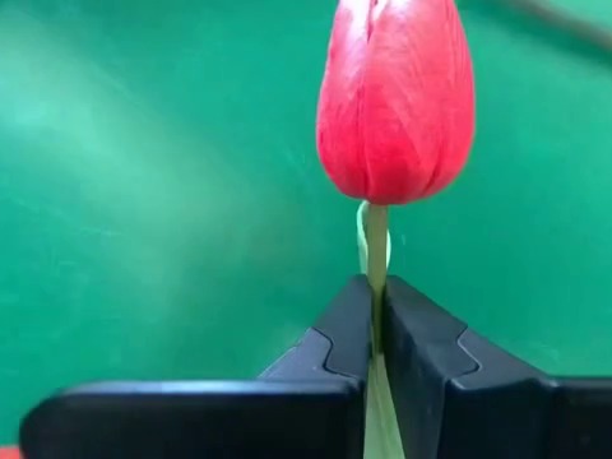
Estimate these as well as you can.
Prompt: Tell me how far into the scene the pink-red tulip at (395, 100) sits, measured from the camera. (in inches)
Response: Roughly 3.2 in from the viewpoint.

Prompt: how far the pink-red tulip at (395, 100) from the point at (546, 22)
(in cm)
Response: Roughly 10.0 cm.

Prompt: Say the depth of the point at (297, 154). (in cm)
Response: About 14.8 cm.

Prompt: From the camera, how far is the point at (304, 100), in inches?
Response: 5.8 in, roughly.

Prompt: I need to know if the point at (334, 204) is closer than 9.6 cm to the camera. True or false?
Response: false

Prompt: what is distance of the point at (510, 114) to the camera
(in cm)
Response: The camera is 13.9 cm from the point at (510, 114).

